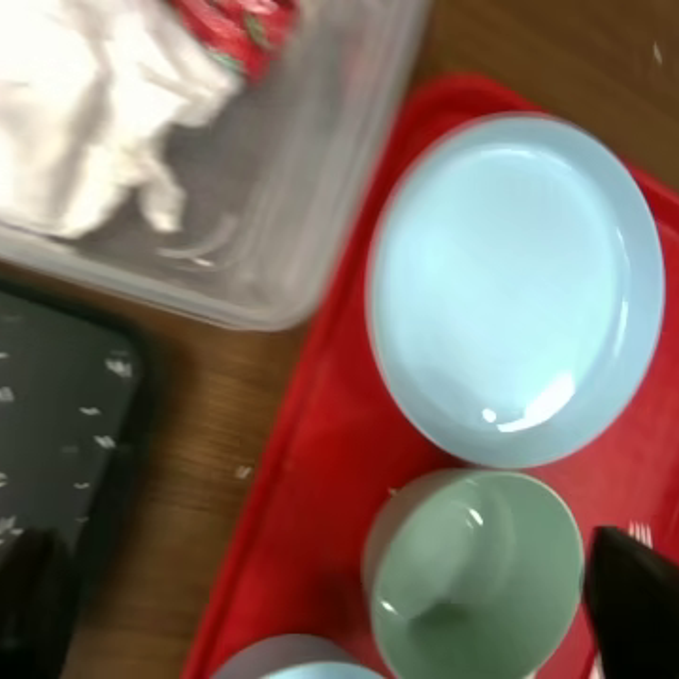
Input: Distance the end effector must still advance to come level with the cup located at [474, 538] in inches?
Output: 7.6 in
Input: Distance the end effector must still advance to come level with the bowl located at [515, 274] in inches?
Output: 10.0 in
Input: Distance the end effector must still advance to come level with the white napkin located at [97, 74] in inches?
Output: 7.7 in
Input: Tell me whether the cup located at [474, 538] is left or right of the end effector.
Output: right
Input: For alignment with the white napkin, how much vertical motion in the tool frame does the gripper need in inches?
Output: 2.4 in up
